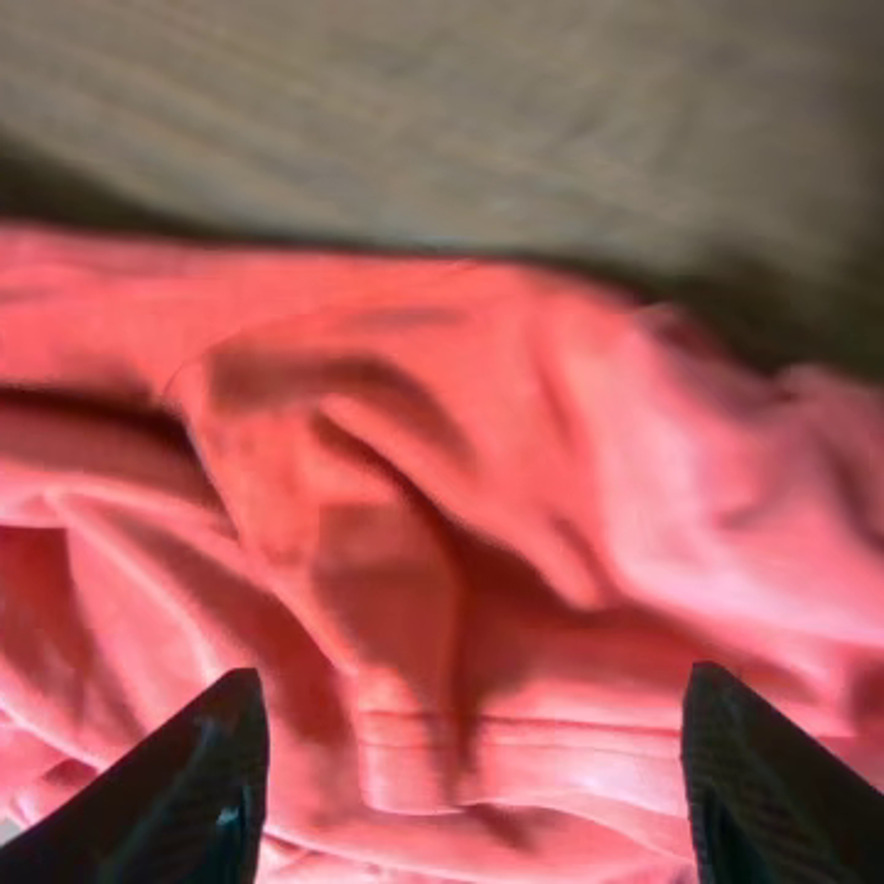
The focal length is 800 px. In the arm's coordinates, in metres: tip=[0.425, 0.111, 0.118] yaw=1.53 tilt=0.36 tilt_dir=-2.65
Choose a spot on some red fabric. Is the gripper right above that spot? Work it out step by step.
Red fabric: at (101, 467)
Where the gripper would land: (549, 534)
Gap right in the image: about -0.113 m
Gap up in the image: about 0.014 m
Image right, in the arm's axes = (cos(yaw), sin(yaw)) = (cos(1.53), sin(1.53)) = (0.041, 0.999)
Image up, in the arm's axes = (-sin(yaw), cos(yaw)) = (-0.999, 0.041)
Move = gap right * image right + gap up * image up = -0.113 * (0.041, 0.999) + 0.014 * (-0.999, 0.041) = (-0.019, -0.112) m
Target = tip + move = (0.425, 0.111) + (-0.019, -0.112) = (0.406, -0.001) m
Length of the move = sqrt((-0.019)^2 + (-0.112)^2) = 0.114 m
Lined up (within 0.02 m)? 0.114 >= 0.02, so no
